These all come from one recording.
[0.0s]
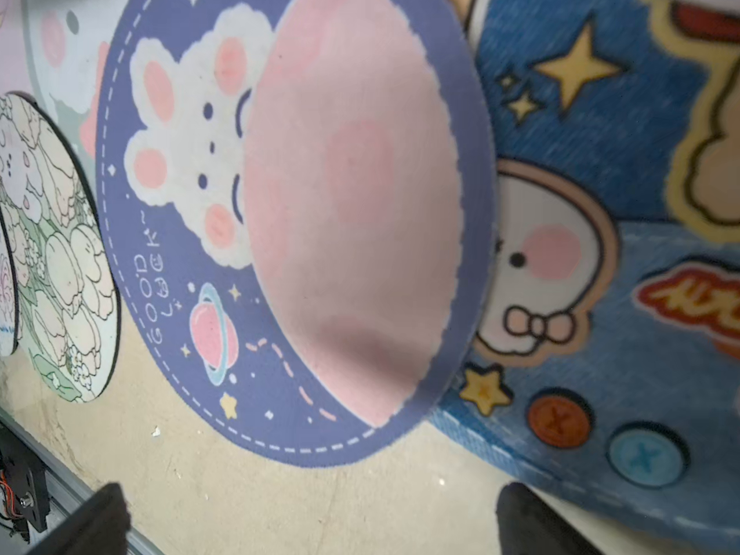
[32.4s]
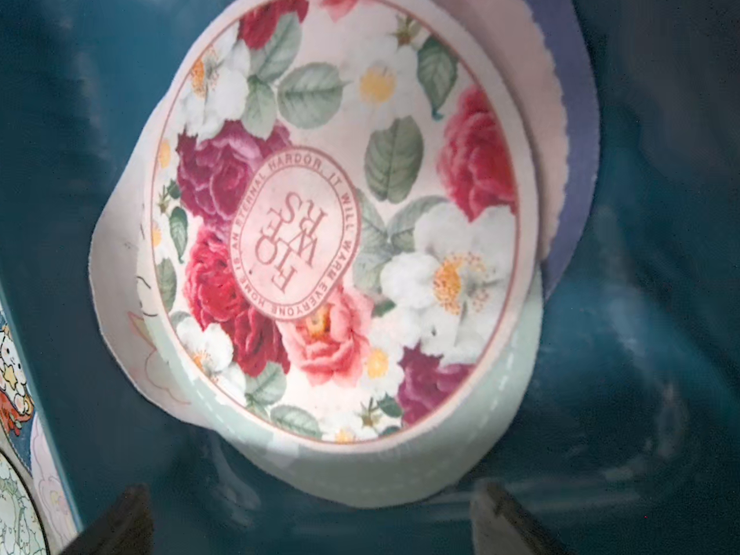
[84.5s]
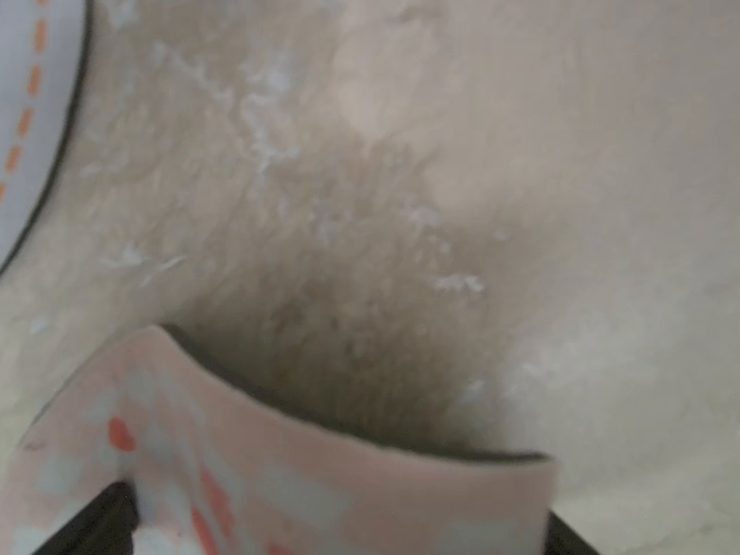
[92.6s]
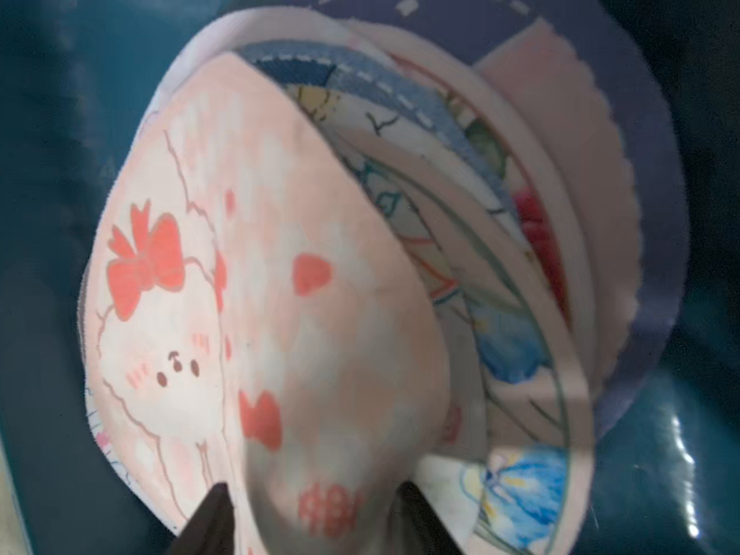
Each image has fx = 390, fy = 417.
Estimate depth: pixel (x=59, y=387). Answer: 16.1 centimetres
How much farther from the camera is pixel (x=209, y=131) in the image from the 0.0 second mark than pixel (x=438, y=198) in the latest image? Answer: 3.5 centimetres
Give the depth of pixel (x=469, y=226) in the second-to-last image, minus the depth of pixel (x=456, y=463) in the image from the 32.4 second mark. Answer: -6.9 centimetres
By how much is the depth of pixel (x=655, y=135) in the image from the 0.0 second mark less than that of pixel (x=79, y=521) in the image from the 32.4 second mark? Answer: 6.9 centimetres
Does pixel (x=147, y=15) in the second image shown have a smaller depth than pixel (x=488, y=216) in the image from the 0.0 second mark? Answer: no
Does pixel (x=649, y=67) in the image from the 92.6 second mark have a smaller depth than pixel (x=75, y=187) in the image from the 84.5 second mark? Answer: no
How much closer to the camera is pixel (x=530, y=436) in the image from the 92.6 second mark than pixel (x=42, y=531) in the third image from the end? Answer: 21.1 centimetres
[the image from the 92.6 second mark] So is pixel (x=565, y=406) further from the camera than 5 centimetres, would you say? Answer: yes
